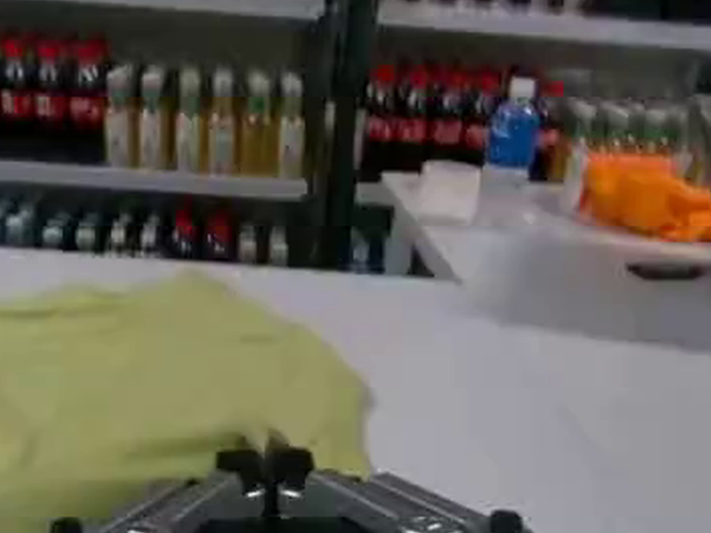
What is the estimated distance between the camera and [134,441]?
1.307ft

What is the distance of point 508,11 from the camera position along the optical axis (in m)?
1.45

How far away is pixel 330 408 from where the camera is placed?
1.548 feet

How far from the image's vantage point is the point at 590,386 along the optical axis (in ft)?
1.89

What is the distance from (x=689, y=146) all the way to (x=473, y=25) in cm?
55.6

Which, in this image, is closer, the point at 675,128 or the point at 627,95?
the point at 675,128

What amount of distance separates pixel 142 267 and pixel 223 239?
30.51 inches

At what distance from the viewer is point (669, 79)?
5.988ft

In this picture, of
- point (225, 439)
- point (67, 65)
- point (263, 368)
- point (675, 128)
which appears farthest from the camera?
point (675, 128)

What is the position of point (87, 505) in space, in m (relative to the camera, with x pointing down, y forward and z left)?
(0.130, 0.339, 0.146)

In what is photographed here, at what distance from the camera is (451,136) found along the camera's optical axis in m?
1.49

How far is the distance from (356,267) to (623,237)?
0.59 metres

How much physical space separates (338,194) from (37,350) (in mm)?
924

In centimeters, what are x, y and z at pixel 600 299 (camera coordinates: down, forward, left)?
(3.9, 78.7, -26.5)

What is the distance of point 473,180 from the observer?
120.7 cm

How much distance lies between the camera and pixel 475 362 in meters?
0.59

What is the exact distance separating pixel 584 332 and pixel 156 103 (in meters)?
1.01

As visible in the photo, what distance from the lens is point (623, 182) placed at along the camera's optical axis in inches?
43.07

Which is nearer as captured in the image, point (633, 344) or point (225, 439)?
point (225, 439)

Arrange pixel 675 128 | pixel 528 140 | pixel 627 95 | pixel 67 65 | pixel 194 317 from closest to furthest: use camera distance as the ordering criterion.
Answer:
pixel 194 317 → pixel 528 140 → pixel 67 65 → pixel 675 128 → pixel 627 95

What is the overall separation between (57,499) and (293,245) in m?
1.22

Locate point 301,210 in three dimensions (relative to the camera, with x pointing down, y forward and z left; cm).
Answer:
(-12.3, 151.8, 12.5)

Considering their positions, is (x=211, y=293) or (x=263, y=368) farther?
(x=211, y=293)
